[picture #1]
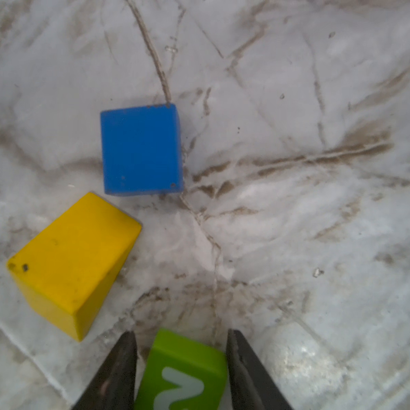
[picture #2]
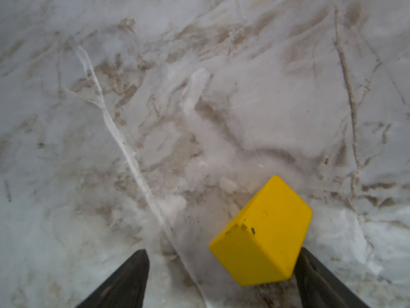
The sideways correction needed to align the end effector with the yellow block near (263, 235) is 1.9 cm to the right.
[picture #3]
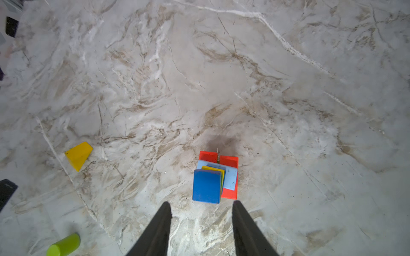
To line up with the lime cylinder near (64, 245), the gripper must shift left.
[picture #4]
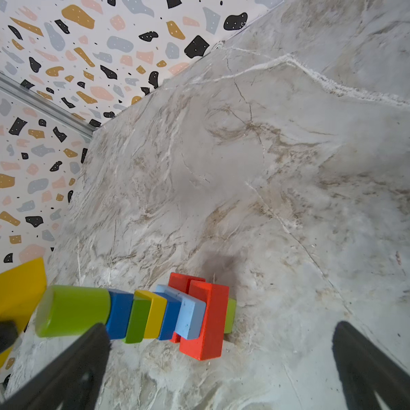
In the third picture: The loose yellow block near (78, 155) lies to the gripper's left.
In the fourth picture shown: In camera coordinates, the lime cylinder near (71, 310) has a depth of 14.9 cm.
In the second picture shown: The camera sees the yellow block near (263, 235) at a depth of 7.7 cm.
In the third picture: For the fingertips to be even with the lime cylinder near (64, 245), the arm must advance 8.8 cm.
